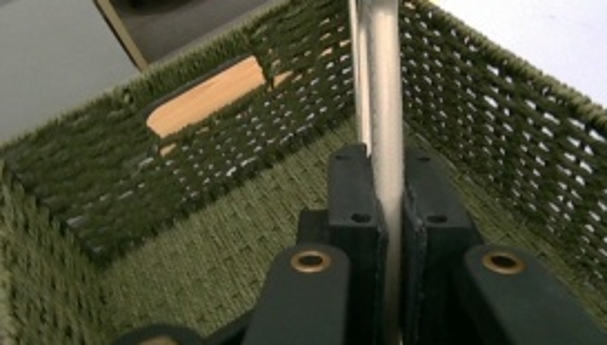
am i right that the spot at pixel x=150, y=110 is further from camera than the spot at pixel x=405, y=337 yes
how far away is the spot at pixel x=519, y=50 from the spot at pixel x=150, y=110
Use centimetres. Roughly is fine. Say it as you would aloud. thirty centimetres
Could you estimate how far the spot at pixel x=519, y=50 is from the camera? Use centimetres. Roughly is fine. Say it as you would aloud. forty centimetres
Which is closer to where the photo was taken from, the spot at pixel x=170, y=43 or the spot at pixel x=63, y=103? the spot at pixel x=63, y=103
